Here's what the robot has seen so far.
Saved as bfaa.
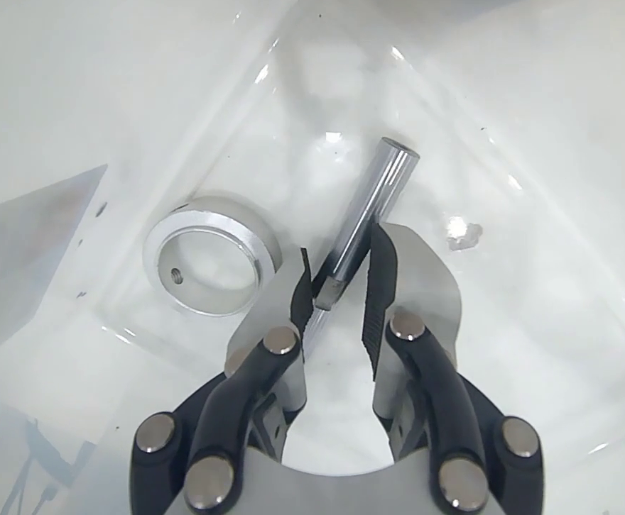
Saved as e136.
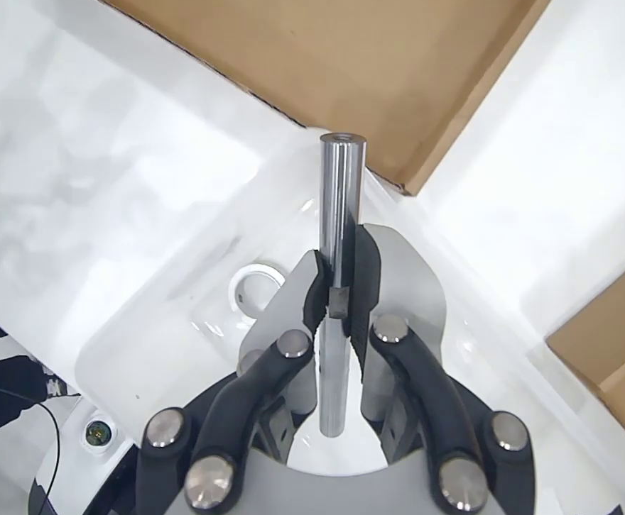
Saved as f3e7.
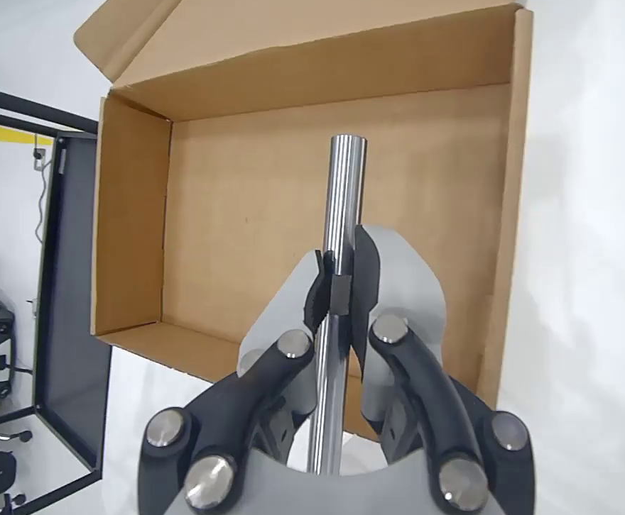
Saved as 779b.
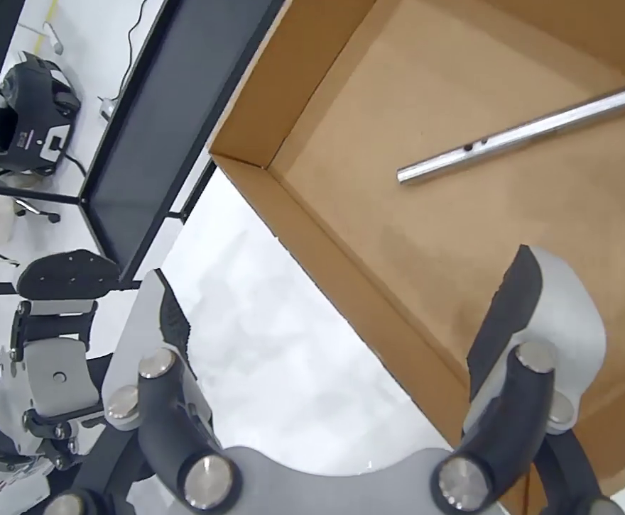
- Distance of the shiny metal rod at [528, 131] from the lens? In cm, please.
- ~18.5 centimeters
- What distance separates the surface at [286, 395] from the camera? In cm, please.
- ~32.0 centimeters
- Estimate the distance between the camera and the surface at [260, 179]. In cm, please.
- ~29.2 centimeters
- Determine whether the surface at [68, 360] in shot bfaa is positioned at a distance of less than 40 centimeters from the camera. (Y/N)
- Y
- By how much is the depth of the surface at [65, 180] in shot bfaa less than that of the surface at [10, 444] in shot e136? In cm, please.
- 106.3 centimeters
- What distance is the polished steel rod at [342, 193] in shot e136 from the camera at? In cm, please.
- ~11.2 centimeters
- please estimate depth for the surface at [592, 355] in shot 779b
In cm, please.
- ~7.2 centimeters
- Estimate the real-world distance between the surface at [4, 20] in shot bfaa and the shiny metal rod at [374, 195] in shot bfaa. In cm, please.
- ~14.1 centimeters
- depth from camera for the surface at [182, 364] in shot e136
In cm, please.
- ~31.4 centimeters
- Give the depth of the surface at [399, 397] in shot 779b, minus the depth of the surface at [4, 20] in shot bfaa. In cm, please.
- 14.8 centimeters
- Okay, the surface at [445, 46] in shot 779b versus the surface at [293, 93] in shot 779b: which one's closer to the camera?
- The surface at [445, 46] in shot 779b
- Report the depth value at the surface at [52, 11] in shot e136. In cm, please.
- ~26.2 centimeters
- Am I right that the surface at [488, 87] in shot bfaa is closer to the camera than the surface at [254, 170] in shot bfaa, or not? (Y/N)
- Y
